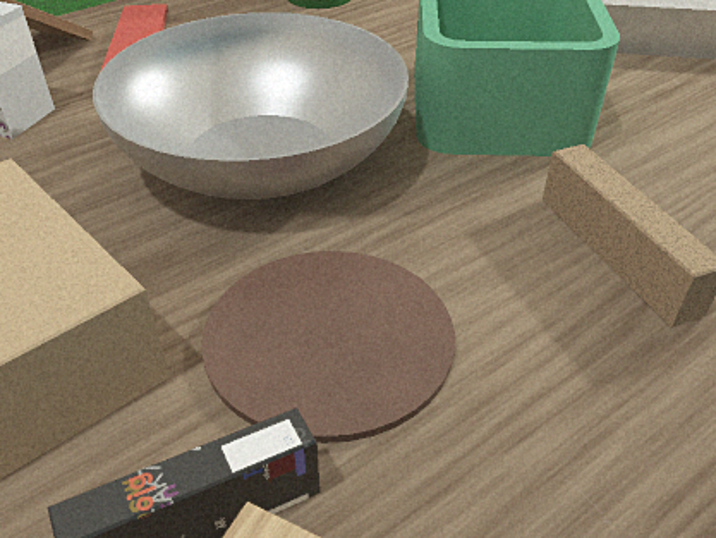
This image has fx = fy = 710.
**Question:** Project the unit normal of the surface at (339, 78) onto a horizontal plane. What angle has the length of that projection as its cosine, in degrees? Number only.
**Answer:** 43

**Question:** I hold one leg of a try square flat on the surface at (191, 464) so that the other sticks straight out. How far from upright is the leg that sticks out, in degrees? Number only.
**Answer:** 0

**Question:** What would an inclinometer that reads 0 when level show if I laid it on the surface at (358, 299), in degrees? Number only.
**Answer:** 0

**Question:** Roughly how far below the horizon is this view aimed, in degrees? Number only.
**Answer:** 41

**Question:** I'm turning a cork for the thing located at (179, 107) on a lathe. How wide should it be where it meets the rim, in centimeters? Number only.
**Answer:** 14

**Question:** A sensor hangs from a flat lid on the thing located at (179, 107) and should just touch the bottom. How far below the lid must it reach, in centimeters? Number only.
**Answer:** 4

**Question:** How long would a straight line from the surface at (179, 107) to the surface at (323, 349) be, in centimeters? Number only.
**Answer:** 18

